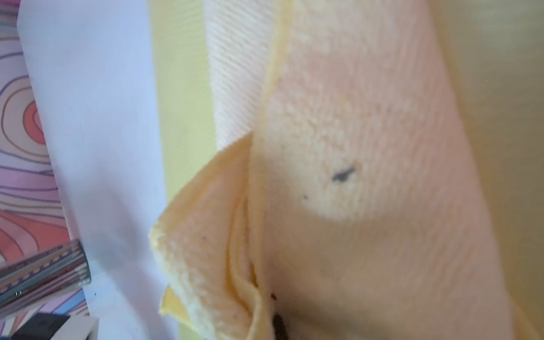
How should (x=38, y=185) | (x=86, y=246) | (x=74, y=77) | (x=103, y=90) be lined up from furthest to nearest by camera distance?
(x=38, y=185) > (x=86, y=246) > (x=74, y=77) > (x=103, y=90)

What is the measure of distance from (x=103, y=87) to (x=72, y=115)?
0.150 metres

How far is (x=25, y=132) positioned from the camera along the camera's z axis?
0.521 m

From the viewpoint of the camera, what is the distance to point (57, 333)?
19.5 centimetres

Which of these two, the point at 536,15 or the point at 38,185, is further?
the point at 38,185

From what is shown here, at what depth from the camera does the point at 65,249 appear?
456 millimetres

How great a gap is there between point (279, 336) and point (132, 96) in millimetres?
185

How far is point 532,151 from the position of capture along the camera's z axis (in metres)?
0.054

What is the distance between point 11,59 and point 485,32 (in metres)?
0.723

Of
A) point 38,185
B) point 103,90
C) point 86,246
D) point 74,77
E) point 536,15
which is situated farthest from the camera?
point 38,185

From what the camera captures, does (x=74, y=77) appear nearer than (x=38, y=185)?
Yes

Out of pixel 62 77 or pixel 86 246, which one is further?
pixel 86 246

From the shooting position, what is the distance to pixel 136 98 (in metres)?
0.189

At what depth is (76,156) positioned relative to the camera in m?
0.363

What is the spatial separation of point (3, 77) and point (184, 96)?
1.960 ft

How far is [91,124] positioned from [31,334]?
0.608 feet

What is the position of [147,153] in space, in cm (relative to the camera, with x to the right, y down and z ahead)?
(-9.1, -1.1, 19.2)

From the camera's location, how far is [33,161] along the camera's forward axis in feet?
1.736

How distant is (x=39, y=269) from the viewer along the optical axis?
42.2 centimetres

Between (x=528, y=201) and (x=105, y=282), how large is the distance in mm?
482

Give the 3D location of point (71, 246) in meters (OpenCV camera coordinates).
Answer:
(-0.358, 0.128, 0.461)

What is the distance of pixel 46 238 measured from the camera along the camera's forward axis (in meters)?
0.548

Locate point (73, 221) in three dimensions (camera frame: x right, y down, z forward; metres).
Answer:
(-0.363, 0.088, 0.474)
